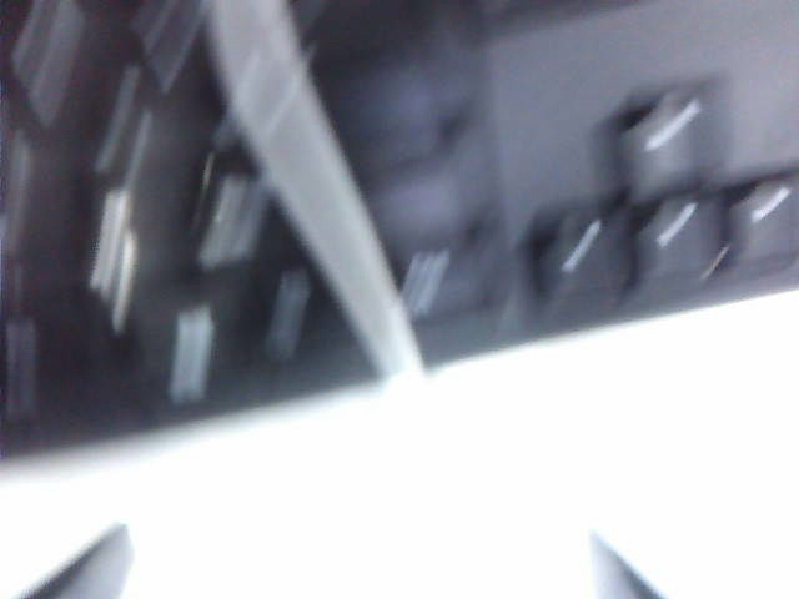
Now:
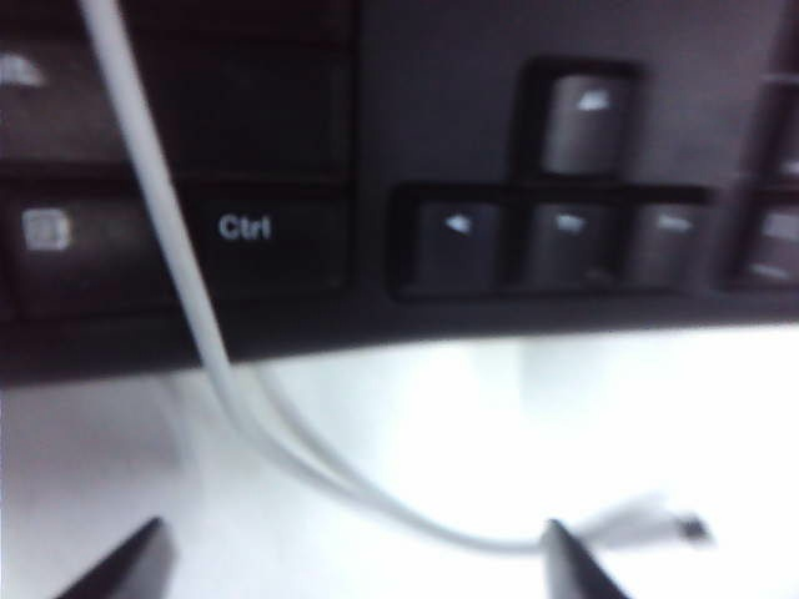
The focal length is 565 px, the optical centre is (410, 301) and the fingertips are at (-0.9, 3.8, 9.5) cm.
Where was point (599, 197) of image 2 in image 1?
[698, 194]
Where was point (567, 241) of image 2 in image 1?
[673, 236]
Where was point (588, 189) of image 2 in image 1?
[685, 189]
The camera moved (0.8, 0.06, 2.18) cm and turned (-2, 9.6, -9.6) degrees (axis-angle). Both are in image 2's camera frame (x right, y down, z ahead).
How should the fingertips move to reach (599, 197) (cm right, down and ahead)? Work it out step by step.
Same point in image 1: (698, 194)
Lens distortion: small
With the camera's turn undone = (698, 194) rotated by (2, -9.6, 9.6) degrees = (603, 221)
Shift in y = 221 - 197 = 24 px
Pixels from centre = 221 - 301 = -80 px
Depth = (focal length × move down - pixels from centre × move ahead) / shift = (565 × 0.06 - (-80) × 2.18) / 24 = (33.9 - (-174.4)) / 24 = 208.3 / 24 = 8.7 cm
Right of the camera = (x - centre x) × depth / focal length = (599 - 410) × 8.7 / 565 = 2.9 cm
Down from the camera = (y - centre y) × depth / focal length = (197 - 301) × 8.7 / 565 = -1.6 cm
Offset = (right, down, depth) - fingertips = (2.9, -1.6, 8.7) - (-0.9, 3.8, 9.5) = (3.8, -5.4, -0.8) cm
Between the fingers? no
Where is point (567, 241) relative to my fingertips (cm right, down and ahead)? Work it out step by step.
Same point in image 1: (673, 236)
Lens distortion: small
With the camera's turn undone = (673, 236) rotated by (2, -9.6, 9.6) degrees = (574, 255)
Shift in y = 255 - 241 = 14 px
Pixels from centre = 255 - 301 = -46 px
Depth = (focal length × move down - pixels from centre × move ahead) / shift = (565 × 0.06 - (-46) × 2.18) / 14 = (33.9 - (-100.28)) / 14 = 134.18 / 14 = 9.6 cm
Right of the camera = (x - centre x) × depth / focal length = (567 - 410) × 9.6 / 565 = 2.7 cm
Down from the camera = (y - centre y) × depth / focal length = (241 - 301) × 9.6 / 565 = -1.0 cm
Offset = (right, down, depth) - fingertips = (2.7, -1.0, 9.6) - (-0.9, 3.8, 9.5) = (3.6, -4.8, 0.1) cm
Between the fingers? no
